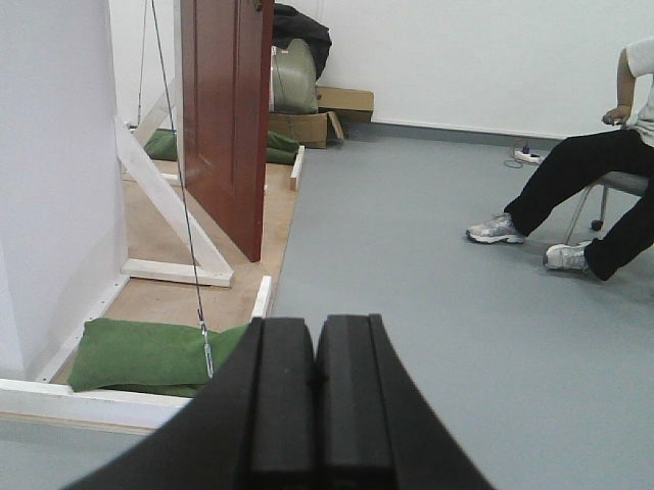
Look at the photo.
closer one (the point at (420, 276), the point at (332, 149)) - the point at (420, 276)
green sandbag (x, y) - (143, 352)
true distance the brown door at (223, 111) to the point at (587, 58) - 10.0 feet
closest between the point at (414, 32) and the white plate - no white plate visible
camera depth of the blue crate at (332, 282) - no blue crate in view
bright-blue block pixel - no bright-blue block in this image
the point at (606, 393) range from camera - 4.9 feet
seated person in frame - yes
